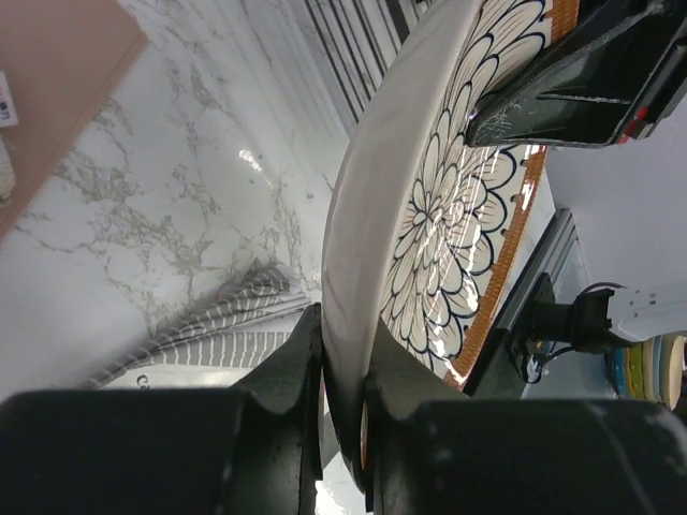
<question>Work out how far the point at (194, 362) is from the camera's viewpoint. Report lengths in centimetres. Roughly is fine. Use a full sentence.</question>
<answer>From where the picture was taken, the point at (194, 362) is about 27 centimetres away.</answer>
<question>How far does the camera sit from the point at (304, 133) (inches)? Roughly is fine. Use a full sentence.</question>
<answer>From where the picture was taken, the point at (304, 133) is about 15 inches away.</answer>
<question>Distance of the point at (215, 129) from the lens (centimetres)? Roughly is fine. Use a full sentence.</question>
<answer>The distance from the camera to the point at (215, 129) is 31 centimetres.</answer>
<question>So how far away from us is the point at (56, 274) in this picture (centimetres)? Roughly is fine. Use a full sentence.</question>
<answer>From the lens, the point at (56, 274) is about 24 centimetres away.</answer>
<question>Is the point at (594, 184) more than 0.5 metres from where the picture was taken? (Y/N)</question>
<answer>Y</answer>
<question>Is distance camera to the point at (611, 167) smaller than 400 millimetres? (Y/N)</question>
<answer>N</answer>
